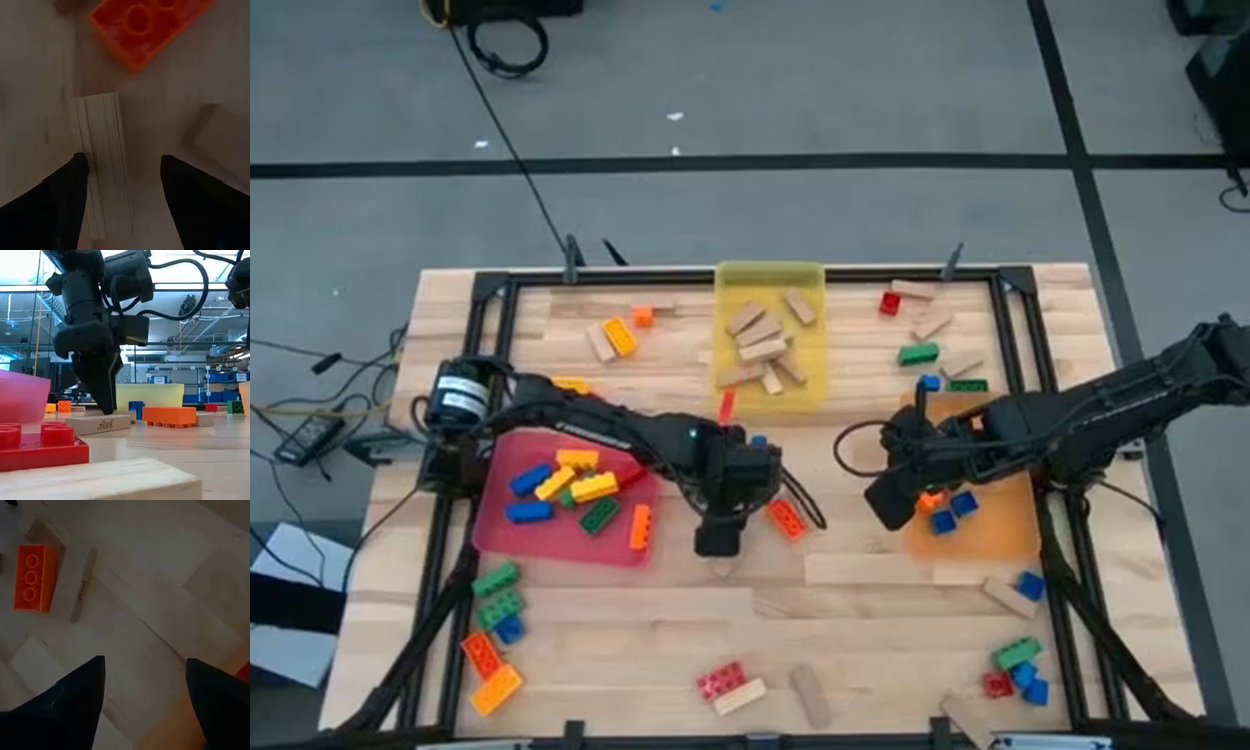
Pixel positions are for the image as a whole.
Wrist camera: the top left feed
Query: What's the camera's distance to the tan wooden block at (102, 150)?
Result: About 11.0 centimeters.
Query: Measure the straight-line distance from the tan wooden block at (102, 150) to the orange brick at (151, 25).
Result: About 6.2 centimeters.
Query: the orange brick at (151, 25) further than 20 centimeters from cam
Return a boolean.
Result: False
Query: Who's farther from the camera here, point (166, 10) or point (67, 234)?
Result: Point (166, 10).
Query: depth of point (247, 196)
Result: About 7.0 centimeters.
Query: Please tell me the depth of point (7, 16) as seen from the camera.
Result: About 11.4 centimeters.
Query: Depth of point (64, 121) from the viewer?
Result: About 12.1 centimeters.
